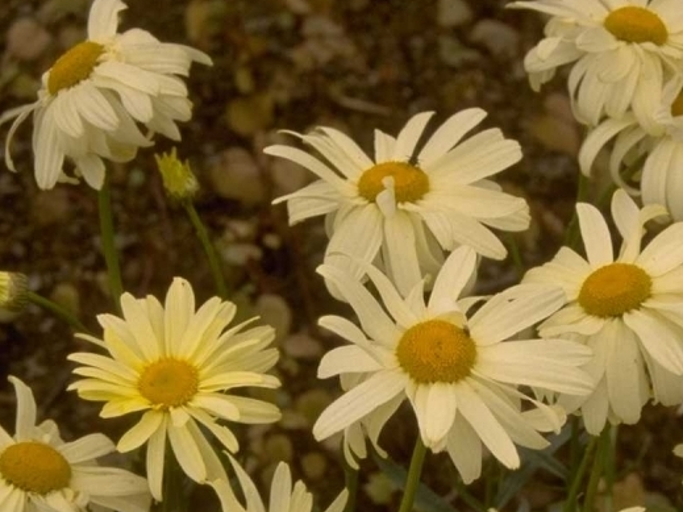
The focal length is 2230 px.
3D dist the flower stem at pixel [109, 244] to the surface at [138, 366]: 6.5 cm
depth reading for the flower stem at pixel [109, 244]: 68.1 cm
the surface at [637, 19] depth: 69.3 cm
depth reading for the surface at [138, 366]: 63.2 cm
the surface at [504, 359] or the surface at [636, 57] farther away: the surface at [636, 57]
